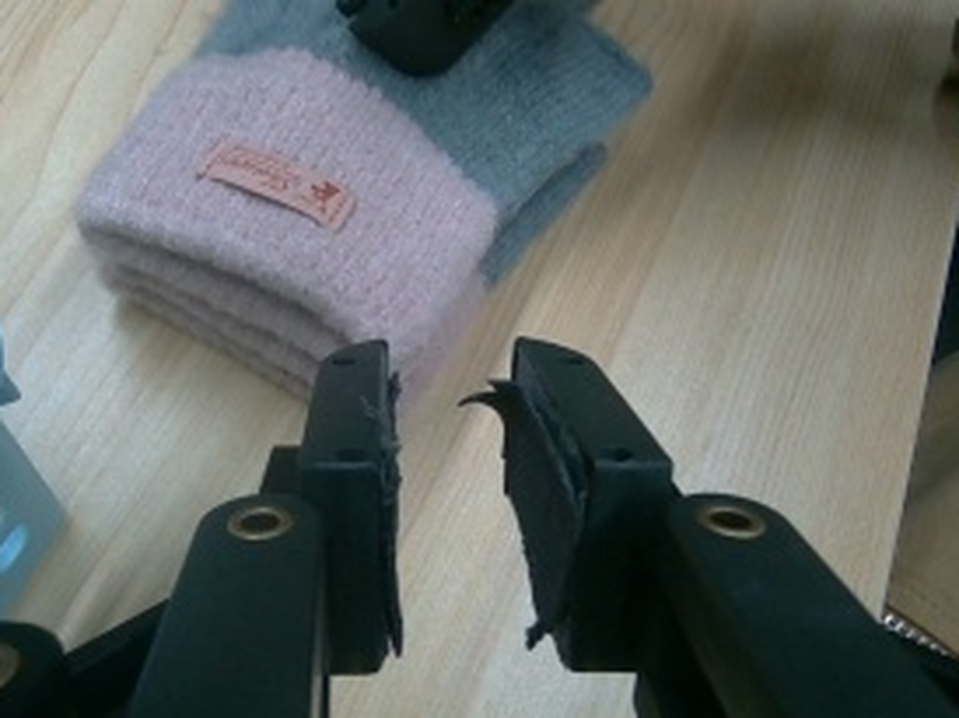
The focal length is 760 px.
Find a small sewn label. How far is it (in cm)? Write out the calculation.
Position in the image: (243, 166)
Endpoints: (211, 154), (350, 210)
Size in pixels = √((350 - 211)² + (210 - 154)²) = 150 px
Physical size ≈ 3.0 cm
Depth = focal length · physical size / size in pixels = 760 · 3.0 / 150 = 15.2 cm
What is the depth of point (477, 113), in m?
0.177
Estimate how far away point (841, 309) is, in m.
0.215
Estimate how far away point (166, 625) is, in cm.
6.2
